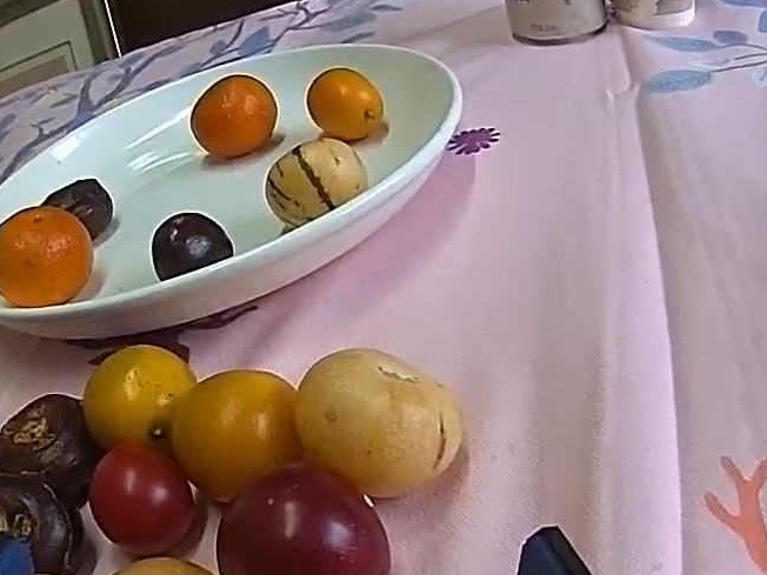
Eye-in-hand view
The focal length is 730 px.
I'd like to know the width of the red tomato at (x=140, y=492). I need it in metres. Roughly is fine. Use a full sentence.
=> For the red tomato at (x=140, y=492), the width is 0.03 m.
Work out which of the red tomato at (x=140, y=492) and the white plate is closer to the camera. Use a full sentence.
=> The red tomato at (x=140, y=492) and the white plate differ in depth, and the closer of them is the red tomato.
